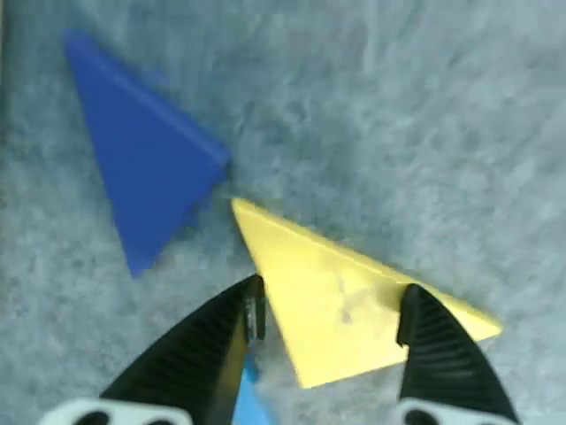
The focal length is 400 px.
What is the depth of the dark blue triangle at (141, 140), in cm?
9.7
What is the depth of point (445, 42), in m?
0.09
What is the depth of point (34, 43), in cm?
9.4
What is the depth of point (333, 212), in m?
0.11
